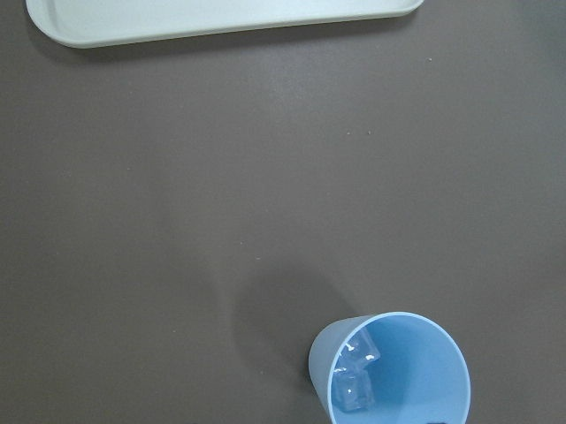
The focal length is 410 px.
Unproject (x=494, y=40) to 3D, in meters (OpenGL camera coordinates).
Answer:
(0.183, 0.151, -0.355)

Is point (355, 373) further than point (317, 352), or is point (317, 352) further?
point (355, 373)

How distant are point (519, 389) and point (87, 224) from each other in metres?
0.33

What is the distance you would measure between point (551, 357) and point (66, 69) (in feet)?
1.36

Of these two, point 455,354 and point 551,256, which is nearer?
point 455,354

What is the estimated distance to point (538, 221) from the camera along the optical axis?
1.088 ft

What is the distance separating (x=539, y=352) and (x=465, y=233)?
0.346 feet

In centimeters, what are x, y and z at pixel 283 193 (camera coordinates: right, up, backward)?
(0.0, 1.6, -29.8)

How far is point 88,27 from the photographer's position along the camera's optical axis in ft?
0.96

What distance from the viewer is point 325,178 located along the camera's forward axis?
1.004 feet

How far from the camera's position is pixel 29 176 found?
0.885ft

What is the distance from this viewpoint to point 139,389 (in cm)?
26.0

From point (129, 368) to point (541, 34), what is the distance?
431 mm

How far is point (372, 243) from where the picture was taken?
0.997 ft

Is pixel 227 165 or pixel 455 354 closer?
pixel 455 354

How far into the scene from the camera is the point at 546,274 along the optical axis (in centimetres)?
32.5

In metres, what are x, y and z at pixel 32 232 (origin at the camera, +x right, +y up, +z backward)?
(-0.162, -0.012, -0.264)

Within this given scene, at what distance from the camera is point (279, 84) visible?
0.31 m

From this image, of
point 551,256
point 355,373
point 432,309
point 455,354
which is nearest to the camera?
point 455,354

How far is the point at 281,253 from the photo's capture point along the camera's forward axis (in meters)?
0.29

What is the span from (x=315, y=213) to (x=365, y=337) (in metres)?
0.09

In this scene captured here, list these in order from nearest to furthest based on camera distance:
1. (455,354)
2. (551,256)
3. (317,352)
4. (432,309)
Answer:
(455,354) < (317,352) < (432,309) < (551,256)

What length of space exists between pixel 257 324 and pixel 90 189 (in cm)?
14.4
